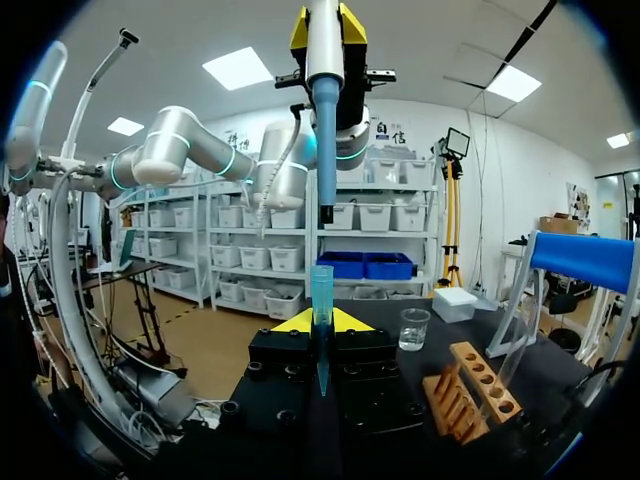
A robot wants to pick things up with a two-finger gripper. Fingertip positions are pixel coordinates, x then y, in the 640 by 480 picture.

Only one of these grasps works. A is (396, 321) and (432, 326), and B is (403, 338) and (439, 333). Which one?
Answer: A

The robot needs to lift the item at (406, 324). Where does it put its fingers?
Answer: [[394, 324], [432, 327]]

